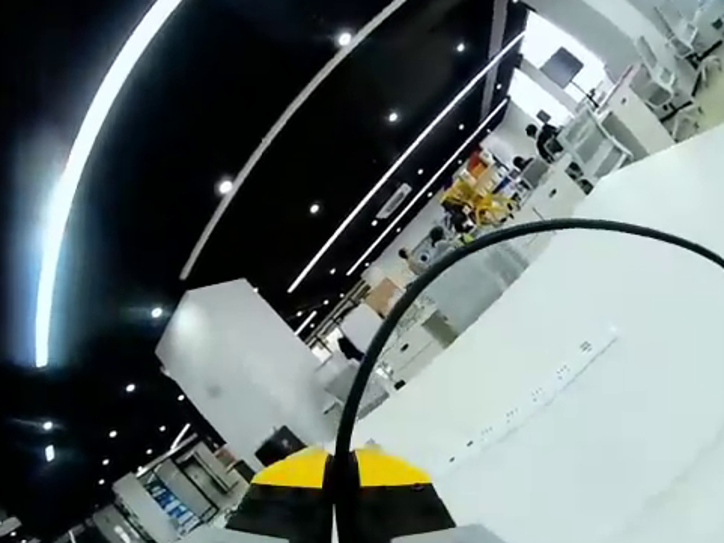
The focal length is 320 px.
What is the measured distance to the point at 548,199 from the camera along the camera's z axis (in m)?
1.910

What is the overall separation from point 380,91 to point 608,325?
3.735 metres

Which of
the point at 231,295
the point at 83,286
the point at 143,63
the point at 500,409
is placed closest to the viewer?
the point at 500,409

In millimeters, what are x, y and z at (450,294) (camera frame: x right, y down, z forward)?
(401, 98, 1395)

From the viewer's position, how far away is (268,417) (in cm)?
258.7

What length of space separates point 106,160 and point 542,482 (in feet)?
8.183

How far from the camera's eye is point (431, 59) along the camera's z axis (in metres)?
3.436

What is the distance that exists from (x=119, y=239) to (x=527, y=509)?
2.930m

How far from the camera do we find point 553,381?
32.2cm

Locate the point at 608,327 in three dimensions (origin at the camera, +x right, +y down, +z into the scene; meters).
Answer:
(0.298, 0.058, 0.293)

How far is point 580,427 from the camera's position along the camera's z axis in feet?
0.711

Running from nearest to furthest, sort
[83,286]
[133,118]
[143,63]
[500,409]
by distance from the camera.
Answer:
[500,409]
[143,63]
[133,118]
[83,286]

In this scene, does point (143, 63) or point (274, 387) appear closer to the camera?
point (143, 63)

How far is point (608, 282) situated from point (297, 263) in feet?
14.406

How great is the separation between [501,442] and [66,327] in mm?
3379

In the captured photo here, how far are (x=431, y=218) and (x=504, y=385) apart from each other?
169.15 inches

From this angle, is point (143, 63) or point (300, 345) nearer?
point (143, 63)

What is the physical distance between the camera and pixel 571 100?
4.346m

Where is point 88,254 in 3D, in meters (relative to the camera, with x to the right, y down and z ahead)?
(-2.199, -0.191, 1.871)

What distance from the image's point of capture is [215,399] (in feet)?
8.992

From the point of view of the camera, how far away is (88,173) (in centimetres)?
146.9

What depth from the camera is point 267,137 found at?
2413mm

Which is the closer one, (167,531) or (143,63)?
(143,63)
